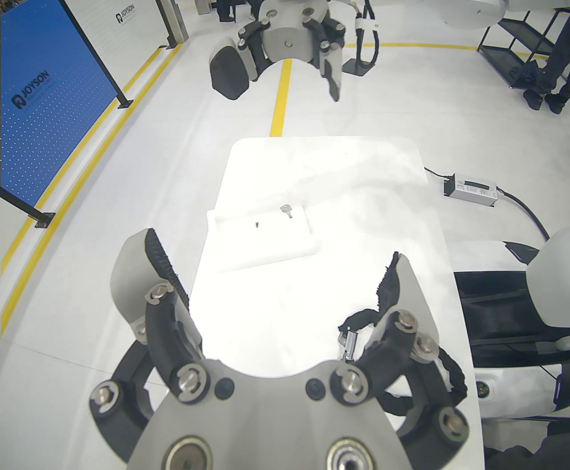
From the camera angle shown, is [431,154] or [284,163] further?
[431,154]

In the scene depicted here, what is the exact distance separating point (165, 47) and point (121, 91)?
1.433 metres

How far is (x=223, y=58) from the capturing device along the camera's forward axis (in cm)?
21.7

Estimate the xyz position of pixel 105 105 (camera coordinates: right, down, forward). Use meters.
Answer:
(-1.684, -1.341, 2.025)

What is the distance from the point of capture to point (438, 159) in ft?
4.680

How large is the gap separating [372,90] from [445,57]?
106.0 cm

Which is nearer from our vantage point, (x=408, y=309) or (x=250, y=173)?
(x=408, y=309)

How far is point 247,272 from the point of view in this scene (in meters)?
0.514

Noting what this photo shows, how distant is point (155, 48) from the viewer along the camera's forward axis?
2631mm

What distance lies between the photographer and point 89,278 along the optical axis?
1265 mm

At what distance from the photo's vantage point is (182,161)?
5.590 feet

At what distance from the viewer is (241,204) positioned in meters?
0.611

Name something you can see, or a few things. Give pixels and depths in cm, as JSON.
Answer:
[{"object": "key", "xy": [286, 210], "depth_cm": 57.0}]

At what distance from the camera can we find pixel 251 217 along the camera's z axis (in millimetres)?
571

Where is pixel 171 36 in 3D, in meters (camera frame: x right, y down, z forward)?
(-1.455, -2.910, 2.857)

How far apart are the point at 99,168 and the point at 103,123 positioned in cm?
76.9

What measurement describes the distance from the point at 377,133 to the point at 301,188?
1.399 m

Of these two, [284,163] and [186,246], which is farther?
[186,246]
